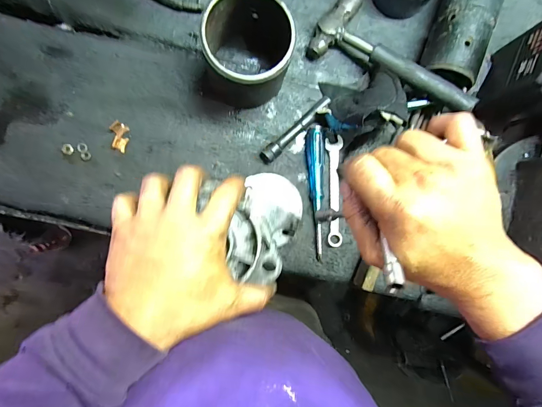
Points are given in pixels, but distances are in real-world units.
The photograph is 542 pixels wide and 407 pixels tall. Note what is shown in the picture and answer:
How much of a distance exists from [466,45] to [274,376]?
479mm

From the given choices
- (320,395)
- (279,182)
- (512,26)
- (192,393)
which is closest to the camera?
(192,393)

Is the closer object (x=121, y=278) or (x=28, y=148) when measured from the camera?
(x=121, y=278)

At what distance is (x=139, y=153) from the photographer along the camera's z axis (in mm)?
497

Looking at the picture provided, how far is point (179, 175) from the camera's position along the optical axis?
27.5cm

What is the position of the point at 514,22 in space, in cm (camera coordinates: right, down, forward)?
(40.2, -29.8, 55.3)

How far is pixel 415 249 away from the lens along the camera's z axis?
0.22 m

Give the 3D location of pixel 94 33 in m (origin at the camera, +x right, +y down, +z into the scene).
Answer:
(-0.258, -0.247, 0.488)

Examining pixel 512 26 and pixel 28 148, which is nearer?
pixel 28 148

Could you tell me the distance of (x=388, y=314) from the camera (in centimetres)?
105.1

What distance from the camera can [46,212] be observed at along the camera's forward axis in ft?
1.59

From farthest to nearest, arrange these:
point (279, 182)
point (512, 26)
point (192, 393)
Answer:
point (512, 26) > point (279, 182) > point (192, 393)

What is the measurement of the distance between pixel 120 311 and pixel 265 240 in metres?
0.13

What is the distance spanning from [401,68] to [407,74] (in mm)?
12

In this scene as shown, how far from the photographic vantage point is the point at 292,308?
1.888 ft

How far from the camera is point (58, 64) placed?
18.75 inches

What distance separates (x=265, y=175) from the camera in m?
0.35

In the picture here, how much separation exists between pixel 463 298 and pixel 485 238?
0.146ft

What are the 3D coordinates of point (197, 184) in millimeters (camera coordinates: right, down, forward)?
(-61, -16, 278)

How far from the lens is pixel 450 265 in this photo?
22.2 cm

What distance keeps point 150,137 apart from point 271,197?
0.808ft

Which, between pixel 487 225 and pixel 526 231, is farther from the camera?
pixel 526 231

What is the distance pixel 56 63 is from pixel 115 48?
0.08 metres
